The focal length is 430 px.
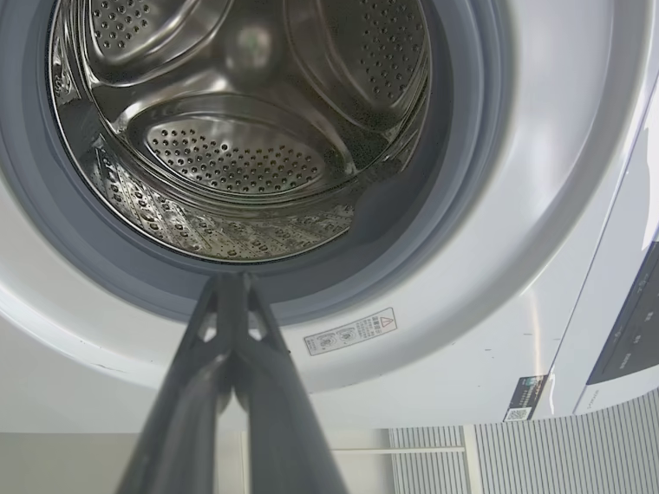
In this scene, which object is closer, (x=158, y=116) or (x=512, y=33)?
(x=512, y=33)

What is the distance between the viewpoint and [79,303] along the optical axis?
351 mm

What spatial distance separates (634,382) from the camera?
46.0 centimetres

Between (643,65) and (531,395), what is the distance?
0.955ft

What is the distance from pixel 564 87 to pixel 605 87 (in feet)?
0.074

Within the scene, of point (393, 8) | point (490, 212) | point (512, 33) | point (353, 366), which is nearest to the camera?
point (512, 33)

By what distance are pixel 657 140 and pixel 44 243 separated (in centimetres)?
44.3

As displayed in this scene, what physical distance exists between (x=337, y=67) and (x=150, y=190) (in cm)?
34.4

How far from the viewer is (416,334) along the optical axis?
39.7cm

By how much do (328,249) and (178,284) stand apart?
0.145m

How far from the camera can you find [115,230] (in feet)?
1.213

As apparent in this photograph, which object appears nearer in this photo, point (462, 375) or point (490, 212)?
point (490, 212)

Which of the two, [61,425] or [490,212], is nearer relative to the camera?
[490,212]

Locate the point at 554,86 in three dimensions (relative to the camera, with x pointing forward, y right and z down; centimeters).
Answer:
(29.4, 13.5, -9.9)

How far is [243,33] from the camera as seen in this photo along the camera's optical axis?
600mm

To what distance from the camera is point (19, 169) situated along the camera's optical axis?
278mm

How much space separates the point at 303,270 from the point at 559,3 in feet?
0.844

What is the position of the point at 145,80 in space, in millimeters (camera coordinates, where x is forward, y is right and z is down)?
(616, -280, -258)

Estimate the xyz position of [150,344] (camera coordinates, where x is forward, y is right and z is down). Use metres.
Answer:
(0.385, -0.172, 0.095)

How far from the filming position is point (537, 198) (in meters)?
0.336

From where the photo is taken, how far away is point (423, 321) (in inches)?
15.43

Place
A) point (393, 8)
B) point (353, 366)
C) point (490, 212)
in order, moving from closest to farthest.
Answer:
point (490, 212), point (353, 366), point (393, 8)

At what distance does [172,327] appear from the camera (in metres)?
0.376
